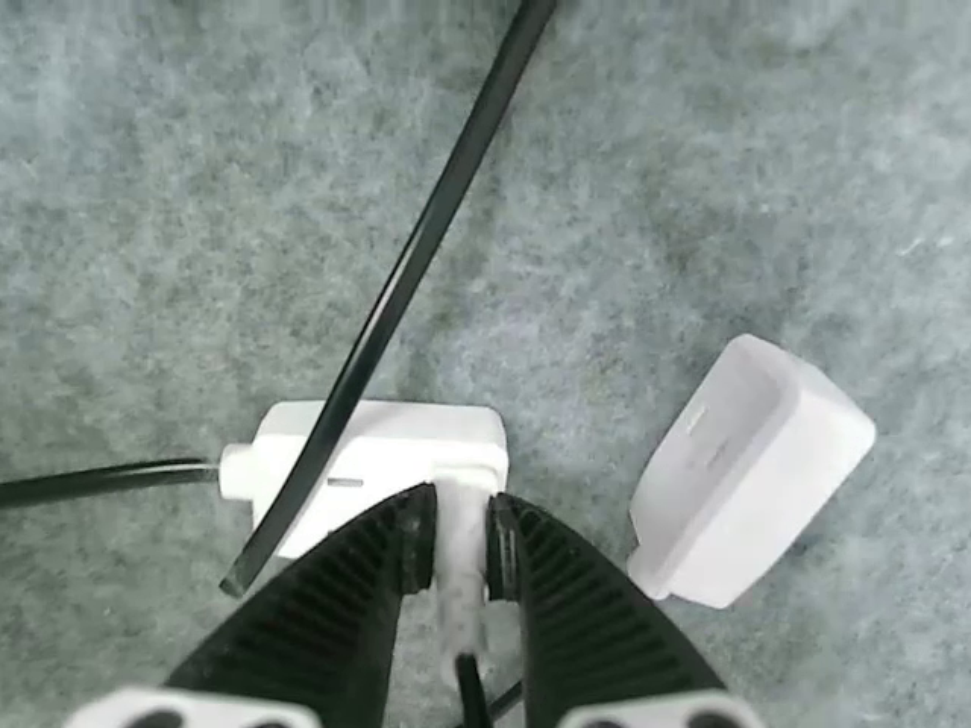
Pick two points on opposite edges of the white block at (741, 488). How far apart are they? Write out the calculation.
Real size ≈ 3.2 cm
Opposite edges: (669, 433), (799, 533)
Size in pixels = √((799 − 669)² + (533 − 433)²) = 164 px
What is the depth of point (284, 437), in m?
0.13
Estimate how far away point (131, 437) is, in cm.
14.3
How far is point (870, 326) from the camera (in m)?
0.14
